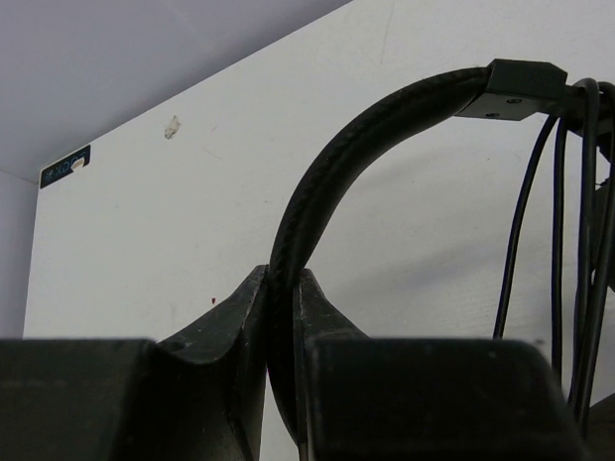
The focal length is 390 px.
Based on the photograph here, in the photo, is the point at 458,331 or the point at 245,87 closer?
the point at 458,331

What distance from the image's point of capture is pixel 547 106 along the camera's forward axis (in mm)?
126

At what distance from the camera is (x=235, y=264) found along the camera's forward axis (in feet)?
1.28

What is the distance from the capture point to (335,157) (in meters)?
0.12

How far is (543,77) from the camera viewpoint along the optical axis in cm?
12.1

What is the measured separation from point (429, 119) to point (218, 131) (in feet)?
1.23

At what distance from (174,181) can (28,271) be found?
29.6 centimetres

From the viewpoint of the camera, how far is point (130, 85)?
48.7 centimetres

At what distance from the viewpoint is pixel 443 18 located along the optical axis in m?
0.37

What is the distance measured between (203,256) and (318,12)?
0.30m

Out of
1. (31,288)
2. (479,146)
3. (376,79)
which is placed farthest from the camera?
(31,288)

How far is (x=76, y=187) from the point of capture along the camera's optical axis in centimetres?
54.3

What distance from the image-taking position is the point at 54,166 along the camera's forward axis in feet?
1.92

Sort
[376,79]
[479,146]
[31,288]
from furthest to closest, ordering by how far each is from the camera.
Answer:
[31,288]
[376,79]
[479,146]

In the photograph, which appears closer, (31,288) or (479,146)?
(479,146)

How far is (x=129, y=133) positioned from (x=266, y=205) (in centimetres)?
26.5

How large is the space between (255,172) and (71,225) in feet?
0.96

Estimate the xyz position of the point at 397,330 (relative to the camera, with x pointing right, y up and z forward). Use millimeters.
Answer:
(70, -79, 306)

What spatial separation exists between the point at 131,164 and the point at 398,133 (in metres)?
0.47

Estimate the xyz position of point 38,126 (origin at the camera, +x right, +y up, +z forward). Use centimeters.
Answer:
(-36.9, 14.3, 52.0)

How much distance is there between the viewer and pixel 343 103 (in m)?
0.39

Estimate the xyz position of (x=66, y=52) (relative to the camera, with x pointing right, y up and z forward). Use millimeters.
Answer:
(-270, 201, 428)

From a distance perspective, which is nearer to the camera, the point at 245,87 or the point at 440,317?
the point at 440,317
